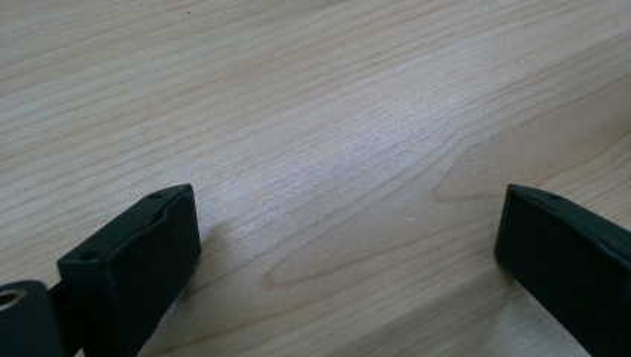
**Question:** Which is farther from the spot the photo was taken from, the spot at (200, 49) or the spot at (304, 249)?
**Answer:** the spot at (200, 49)

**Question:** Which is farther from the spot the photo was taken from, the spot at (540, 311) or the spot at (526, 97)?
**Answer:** the spot at (526, 97)

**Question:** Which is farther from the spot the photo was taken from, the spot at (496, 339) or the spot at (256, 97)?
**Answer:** the spot at (256, 97)

